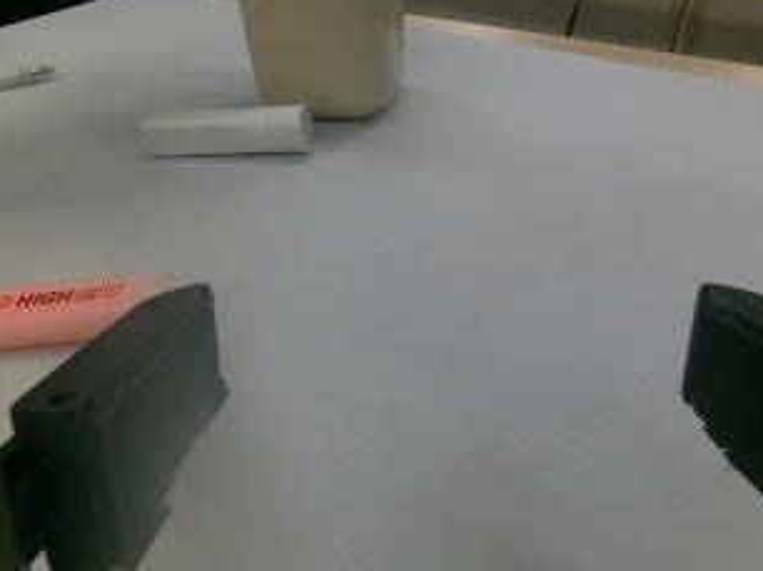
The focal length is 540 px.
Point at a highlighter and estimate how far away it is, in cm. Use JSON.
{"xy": [13, 312], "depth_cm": 18.8}
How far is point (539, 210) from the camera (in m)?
0.25
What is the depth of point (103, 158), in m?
0.30
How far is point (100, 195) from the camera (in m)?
0.27
